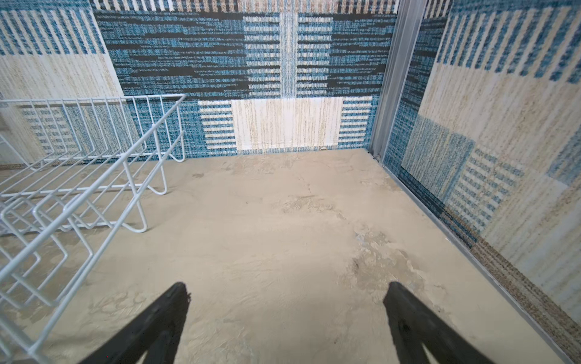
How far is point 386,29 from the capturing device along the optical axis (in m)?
0.413

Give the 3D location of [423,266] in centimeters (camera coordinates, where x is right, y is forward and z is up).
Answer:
(15.9, 24.9, -9.5)

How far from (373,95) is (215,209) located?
41.8 centimetres

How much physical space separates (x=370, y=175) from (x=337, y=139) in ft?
0.503

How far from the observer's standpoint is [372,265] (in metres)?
0.249

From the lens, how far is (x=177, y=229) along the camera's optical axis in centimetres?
28.6

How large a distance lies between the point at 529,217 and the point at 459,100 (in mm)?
175

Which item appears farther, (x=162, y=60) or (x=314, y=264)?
(x=162, y=60)

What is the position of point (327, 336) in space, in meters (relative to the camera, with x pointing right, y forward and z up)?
(0.034, 0.190, -0.133)

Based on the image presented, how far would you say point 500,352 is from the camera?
184 mm

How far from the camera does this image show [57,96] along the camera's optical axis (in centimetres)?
39.2

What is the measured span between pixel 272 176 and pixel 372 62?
0.317m

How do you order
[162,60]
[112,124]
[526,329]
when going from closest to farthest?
1. [526,329]
2. [162,60]
3. [112,124]

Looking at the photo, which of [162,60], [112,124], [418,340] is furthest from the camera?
[112,124]

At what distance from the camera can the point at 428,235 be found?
28.8 cm

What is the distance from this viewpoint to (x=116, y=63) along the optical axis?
1.251 ft

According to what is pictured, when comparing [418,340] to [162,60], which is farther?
[162,60]

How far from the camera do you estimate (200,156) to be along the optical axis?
1.624 feet

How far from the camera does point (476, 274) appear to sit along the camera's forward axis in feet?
0.791

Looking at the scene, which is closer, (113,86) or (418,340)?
(418,340)

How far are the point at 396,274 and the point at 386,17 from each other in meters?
0.440

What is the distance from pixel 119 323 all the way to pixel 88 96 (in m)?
0.427

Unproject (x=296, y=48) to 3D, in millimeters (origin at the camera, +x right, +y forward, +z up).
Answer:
(12, 411, 253)
